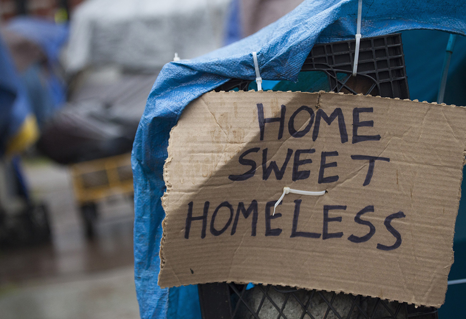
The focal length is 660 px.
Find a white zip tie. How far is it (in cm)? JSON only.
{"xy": [296, 192], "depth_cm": 110.8}
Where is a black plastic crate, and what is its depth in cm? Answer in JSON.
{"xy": [369, 68], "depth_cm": 111.3}
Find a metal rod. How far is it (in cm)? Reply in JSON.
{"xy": [446, 67], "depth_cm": 122.3}
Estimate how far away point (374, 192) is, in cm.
110.4
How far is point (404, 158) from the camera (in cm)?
109.8
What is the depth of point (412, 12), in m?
1.127
